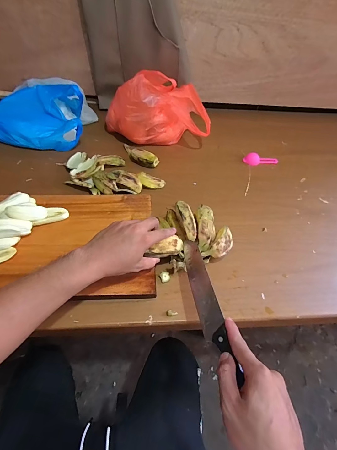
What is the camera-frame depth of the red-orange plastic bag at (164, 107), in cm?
70.2
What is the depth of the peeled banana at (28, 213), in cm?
50.9
